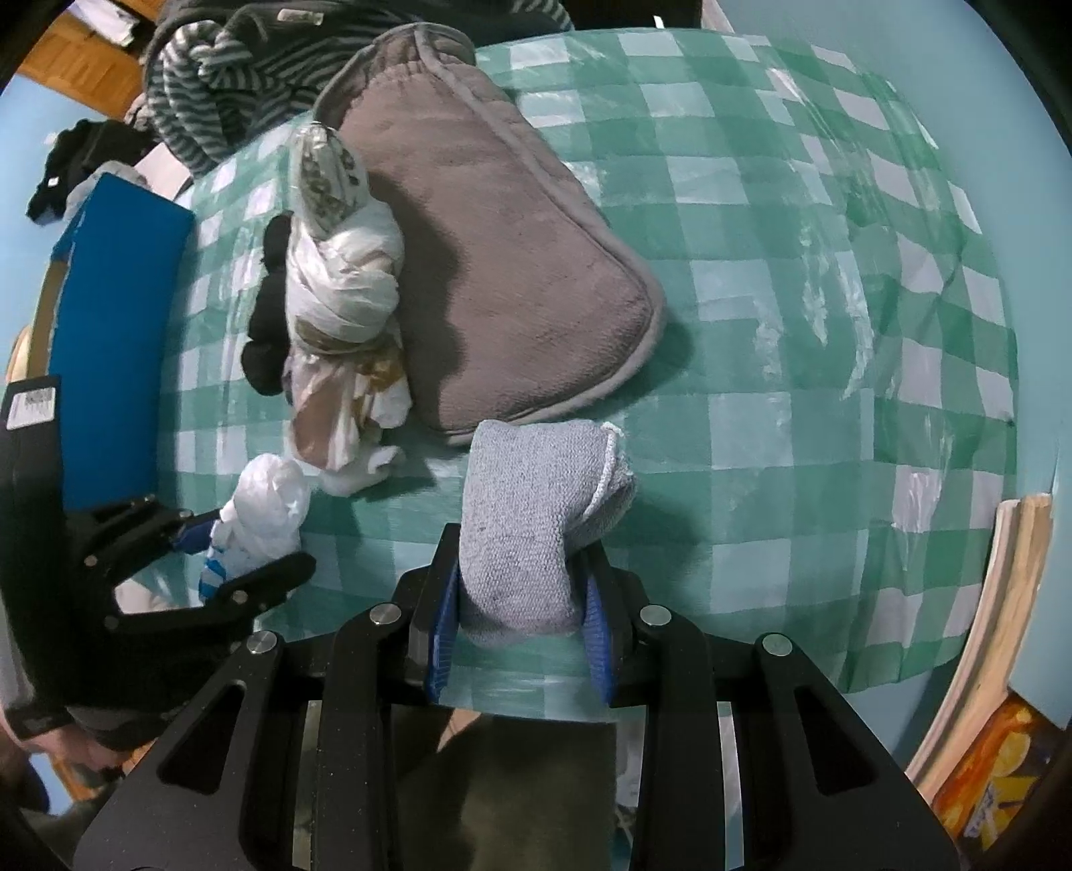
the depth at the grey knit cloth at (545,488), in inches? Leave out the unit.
3.9
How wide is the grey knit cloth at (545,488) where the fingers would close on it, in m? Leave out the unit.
0.038
